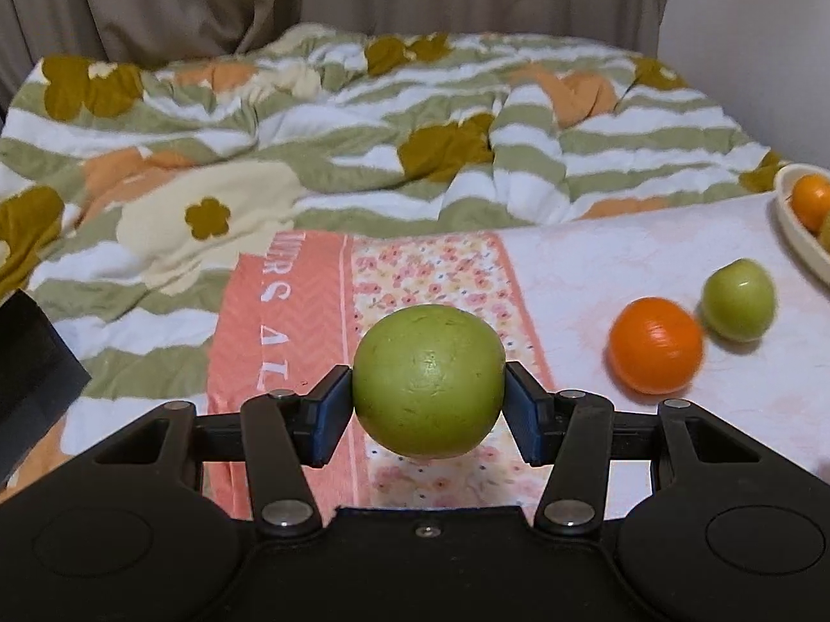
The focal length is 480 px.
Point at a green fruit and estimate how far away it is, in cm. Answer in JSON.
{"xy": [428, 382], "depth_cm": 12.6}
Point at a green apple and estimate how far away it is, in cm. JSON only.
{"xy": [737, 304], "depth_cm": 25.6}
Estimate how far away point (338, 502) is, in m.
0.214
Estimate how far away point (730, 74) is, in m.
1.020
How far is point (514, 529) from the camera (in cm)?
6.0
